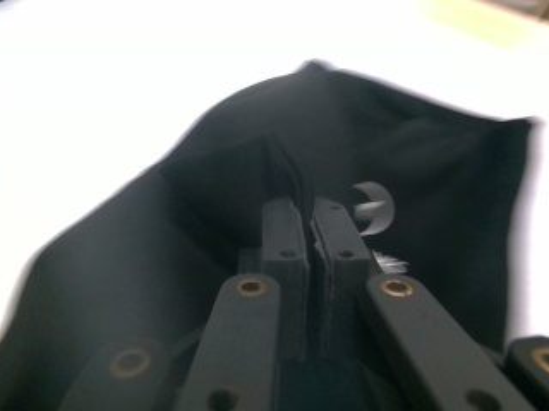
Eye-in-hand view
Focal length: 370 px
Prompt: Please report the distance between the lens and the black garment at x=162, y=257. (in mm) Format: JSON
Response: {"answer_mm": 138}

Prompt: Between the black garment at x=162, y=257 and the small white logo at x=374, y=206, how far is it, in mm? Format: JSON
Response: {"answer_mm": 85}

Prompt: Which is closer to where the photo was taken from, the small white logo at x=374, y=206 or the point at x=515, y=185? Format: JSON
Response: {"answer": "small white logo at x=374, y=206"}

